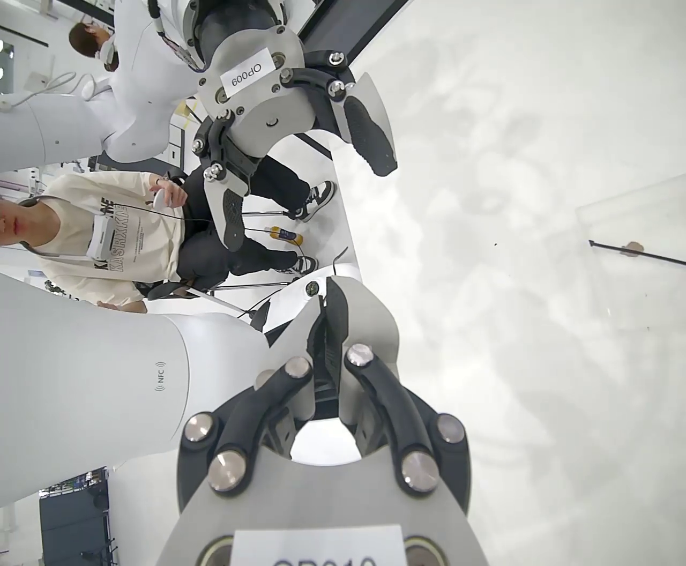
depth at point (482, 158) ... 25.5 cm
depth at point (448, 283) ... 27.1 cm
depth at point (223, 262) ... 93.1 cm
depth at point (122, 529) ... 273.4 cm
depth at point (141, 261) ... 94.5 cm
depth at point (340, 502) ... 5.5 cm
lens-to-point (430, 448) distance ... 6.0 cm
